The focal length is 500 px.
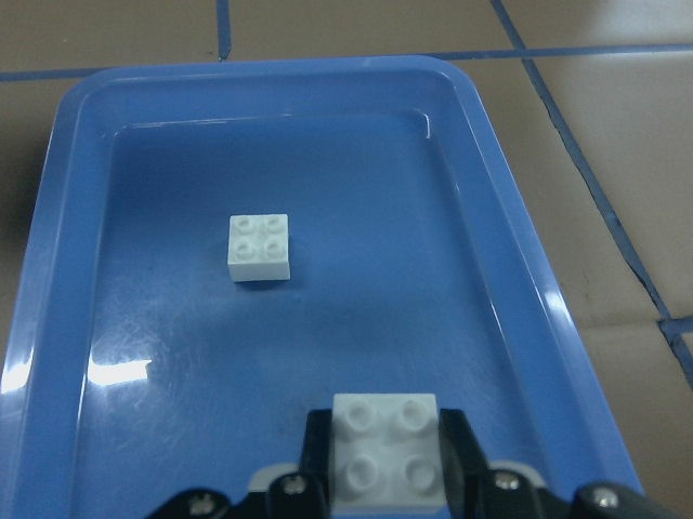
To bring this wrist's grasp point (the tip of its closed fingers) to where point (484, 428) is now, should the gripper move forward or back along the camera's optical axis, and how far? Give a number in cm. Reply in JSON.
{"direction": "forward", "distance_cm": 8.5}

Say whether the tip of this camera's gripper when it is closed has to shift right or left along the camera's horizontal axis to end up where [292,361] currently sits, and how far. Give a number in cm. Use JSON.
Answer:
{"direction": "left", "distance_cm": 4.2}

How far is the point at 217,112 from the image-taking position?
340 millimetres

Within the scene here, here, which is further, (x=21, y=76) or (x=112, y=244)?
(x=21, y=76)

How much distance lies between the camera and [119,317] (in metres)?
0.264

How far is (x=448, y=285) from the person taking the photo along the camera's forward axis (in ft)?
0.940

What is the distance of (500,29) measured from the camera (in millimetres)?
428

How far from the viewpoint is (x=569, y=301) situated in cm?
28.7

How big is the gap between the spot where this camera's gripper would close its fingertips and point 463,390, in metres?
0.105

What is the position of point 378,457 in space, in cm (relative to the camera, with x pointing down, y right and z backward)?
(5.5, 0.7, -13.7)

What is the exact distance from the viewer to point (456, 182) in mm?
325

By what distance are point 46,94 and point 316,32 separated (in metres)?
0.208

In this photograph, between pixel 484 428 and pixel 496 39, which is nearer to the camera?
pixel 484 428

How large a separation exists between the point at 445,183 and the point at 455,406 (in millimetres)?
146

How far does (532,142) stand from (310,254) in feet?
0.603

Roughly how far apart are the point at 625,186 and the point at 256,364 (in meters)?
0.268

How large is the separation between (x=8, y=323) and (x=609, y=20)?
1.679 feet

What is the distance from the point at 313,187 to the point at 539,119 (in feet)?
0.591

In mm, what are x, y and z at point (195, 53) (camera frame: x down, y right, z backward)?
(-157, -122, -385)

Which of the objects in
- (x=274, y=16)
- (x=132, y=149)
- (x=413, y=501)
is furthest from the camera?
(x=274, y=16)

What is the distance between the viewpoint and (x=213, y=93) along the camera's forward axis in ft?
1.084

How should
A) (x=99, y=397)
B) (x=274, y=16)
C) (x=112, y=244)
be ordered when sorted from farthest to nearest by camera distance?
1. (x=274, y=16)
2. (x=112, y=244)
3. (x=99, y=397)

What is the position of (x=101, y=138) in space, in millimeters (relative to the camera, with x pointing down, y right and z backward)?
(-76, -162, -322)

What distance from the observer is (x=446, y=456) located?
130 mm

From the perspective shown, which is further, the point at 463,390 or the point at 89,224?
the point at 89,224

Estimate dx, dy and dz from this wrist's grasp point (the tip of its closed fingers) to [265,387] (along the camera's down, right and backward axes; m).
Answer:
(0.005, -0.054, -0.089)

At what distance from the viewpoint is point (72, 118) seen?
0.977 feet
